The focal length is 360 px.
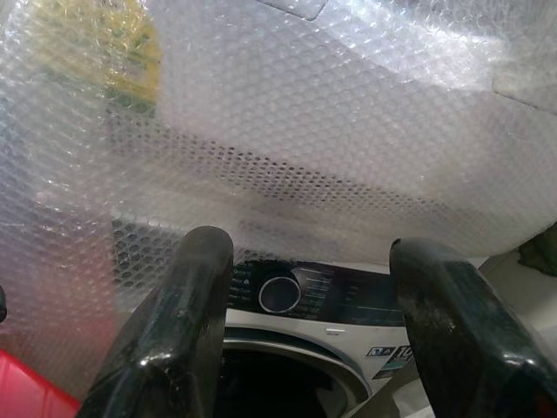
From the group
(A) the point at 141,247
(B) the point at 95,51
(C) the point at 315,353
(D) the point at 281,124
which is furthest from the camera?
(C) the point at 315,353

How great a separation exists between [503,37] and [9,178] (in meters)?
0.37

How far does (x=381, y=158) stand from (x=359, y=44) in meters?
0.09

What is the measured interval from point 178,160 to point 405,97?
0.18 m

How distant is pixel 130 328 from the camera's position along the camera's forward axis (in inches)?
2.41

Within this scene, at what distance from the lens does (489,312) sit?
0.06 m

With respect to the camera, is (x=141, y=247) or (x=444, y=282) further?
(x=141, y=247)

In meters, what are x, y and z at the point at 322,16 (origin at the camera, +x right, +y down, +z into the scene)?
(0.027, -0.124, 0.218)

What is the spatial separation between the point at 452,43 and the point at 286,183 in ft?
0.53

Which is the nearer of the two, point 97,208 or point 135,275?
point 97,208

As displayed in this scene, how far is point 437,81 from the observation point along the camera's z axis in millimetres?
247

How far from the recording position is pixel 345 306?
1.493 ft

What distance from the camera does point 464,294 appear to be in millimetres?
66

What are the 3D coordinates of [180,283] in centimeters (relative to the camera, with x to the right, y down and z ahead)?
(-1.9, 1.4, 6.8)

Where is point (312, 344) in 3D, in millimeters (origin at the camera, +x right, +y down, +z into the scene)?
(45, 181, 480)

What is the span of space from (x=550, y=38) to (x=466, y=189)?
0.13 meters

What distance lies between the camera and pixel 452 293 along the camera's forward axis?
67 millimetres

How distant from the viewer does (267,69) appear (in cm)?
23.1

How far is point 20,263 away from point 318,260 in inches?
10.72

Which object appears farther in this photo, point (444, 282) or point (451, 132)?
point (451, 132)

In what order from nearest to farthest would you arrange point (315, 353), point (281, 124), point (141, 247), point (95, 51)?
point (95, 51)
point (281, 124)
point (141, 247)
point (315, 353)

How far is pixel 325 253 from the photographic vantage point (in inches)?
14.97

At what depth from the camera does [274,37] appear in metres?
0.22
